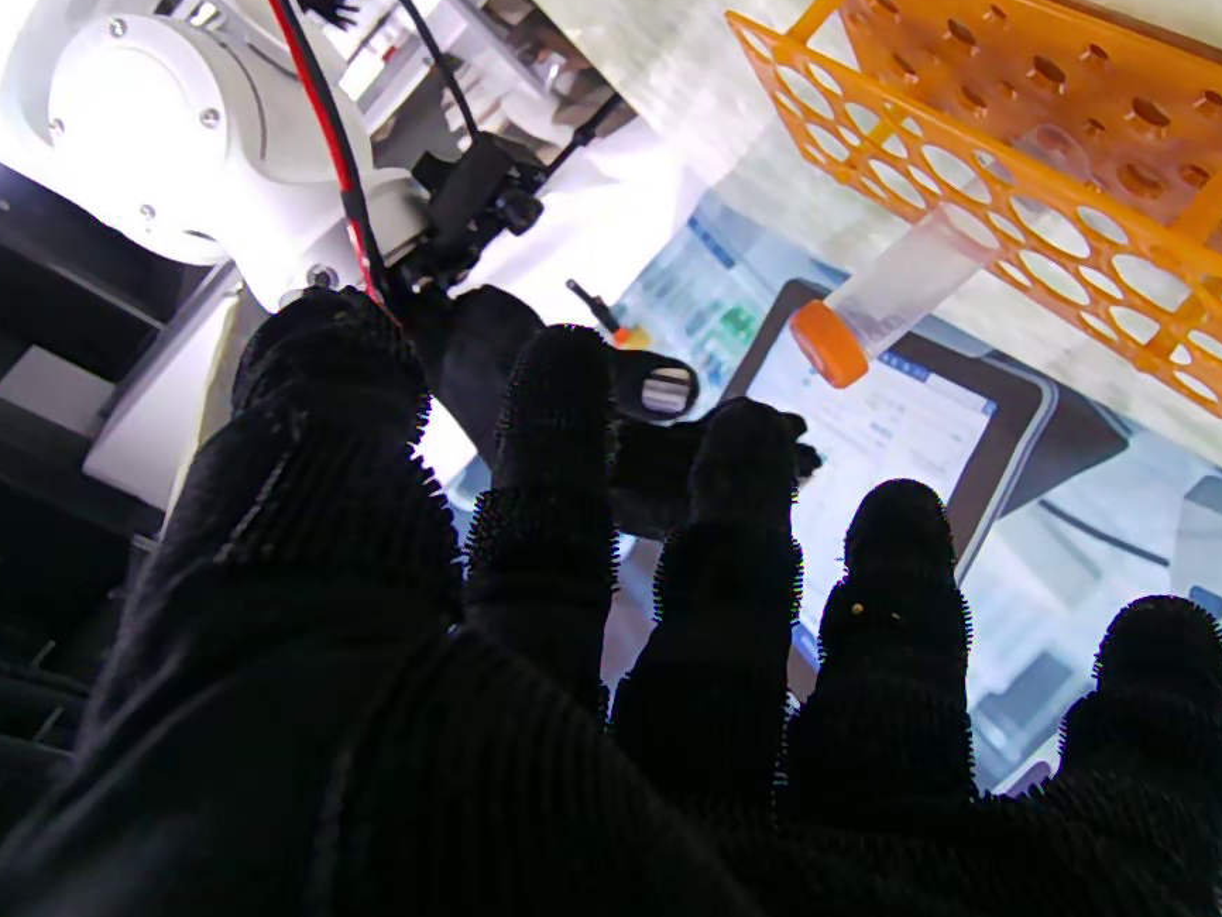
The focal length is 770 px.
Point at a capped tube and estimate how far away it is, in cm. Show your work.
Position in the image: (876, 306)
Endpoints: (809, 362), (960, 228)
Span in the image = √((960 - 809)² + (362 - 228)²) = 202 px
Physical span ≈ 7.7 cm
Depth = focal length × physical span / span in the image = 770 × 7.7 / 202 = 29.4 cm
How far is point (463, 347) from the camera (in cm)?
30.9
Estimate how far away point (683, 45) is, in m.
0.577
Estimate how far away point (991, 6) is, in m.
0.253
